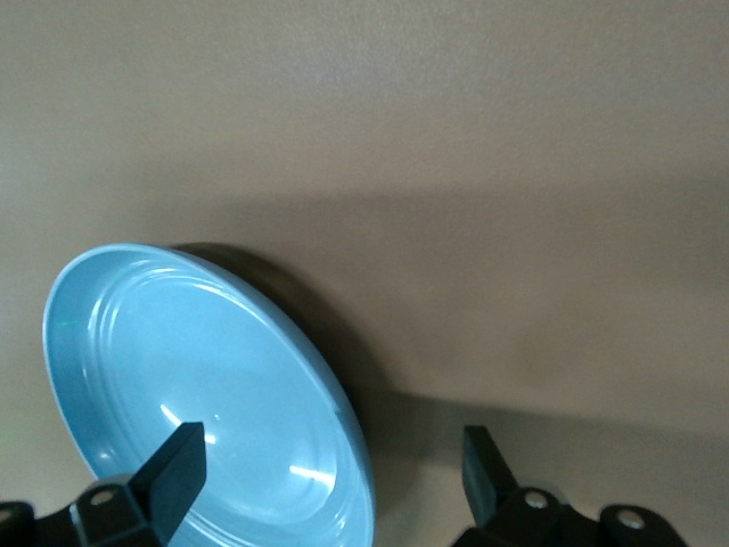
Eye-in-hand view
Operator: How far away from the viewer does the spot at pixel <195, 68> sit?
Robot: approximately 17.2 centimeters
Operator: Estimate the true distance between the spot at pixel <287, 398> and the spot at pixel <590, 283>.
Robot: approximately 13.5 centimeters
Operator: If I'm looking through this camera, how far away is the spot at pixel <287, 398>?
Robot: approximately 20.0 centimeters
Operator: How far back from the spot at pixel <709, 40> is the spot at pixel <40, 303> along the optical axis?
Robot: approximately 18.3 centimeters
Operator: Which of these is closer to the viewer: the blue plate located at <195, 377> or the spot at pixel <590, 283>?
Robot: the spot at pixel <590, 283>
Operator: distance from the blue plate located at <195, 377> to the spot at pixel <219, 48>?
Robot: approximately 15.5 centimeters
Operator: Need depth of the spot at pixel <219, 48> from the camera.
Robot: approximately 16.4 centimeters
Operator: Check whether the distance from the camera to the spot at pixel <65, 153> is below 10 centimeters.
Robot: no
